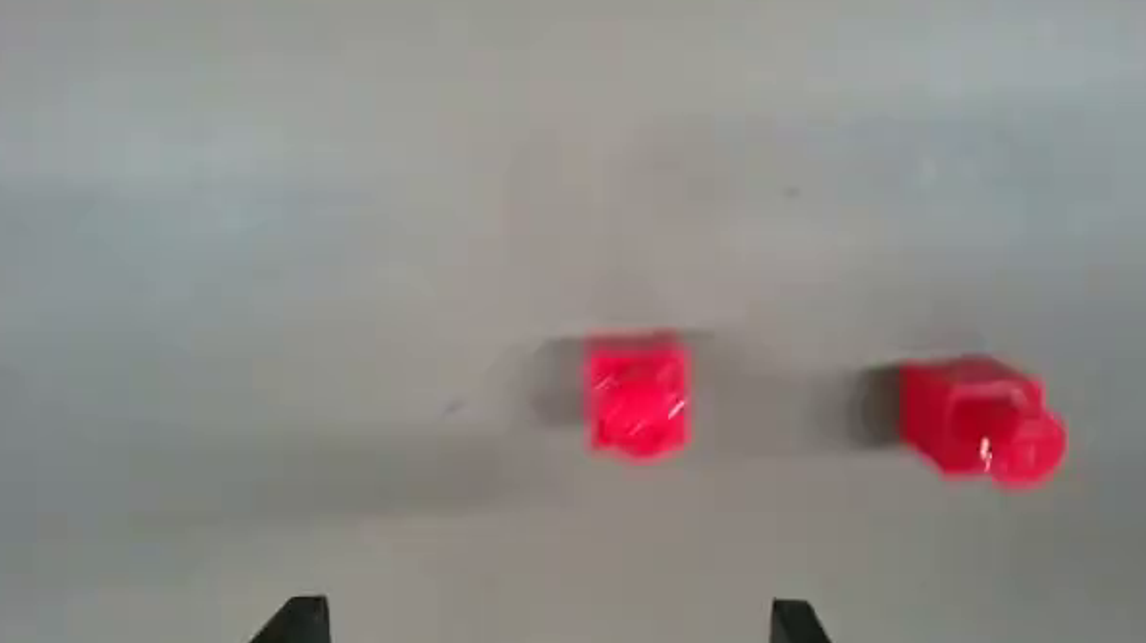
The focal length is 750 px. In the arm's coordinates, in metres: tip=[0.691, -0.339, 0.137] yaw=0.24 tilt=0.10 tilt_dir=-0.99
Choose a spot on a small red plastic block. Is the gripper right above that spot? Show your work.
Small red plastic block: at (973, 414)
Where the gripper would land: (566, 420)
Gap right in the picture ≈ 0.136 m
Gap up in the picture ≈ 0.013 m
Picture right, in the arm's axes = (cos(yaw), sin(yaw)) = (cos(0.24), sin(0.24)) = (0.971, 0.238)
Picture up, in the arm's axes = (-sin(yaw), cos(yaw)) = (-0.238, 0.971)
Move = gap right × picture right + gap up × picture up = 0.136 × (0.971, 0.238) + 0.013 × (-0.238, 0.971) = (0.129, 0.045) m
New position = tip + move = (0.691, -0.339) + (0.129, 0.045) = (0.820, -0.294) m
Distance to move = √(0.129² + 0.045²) = 0.137 m
Lined up (within 0.02 m)? 0.137 ≥ 0.02, so no
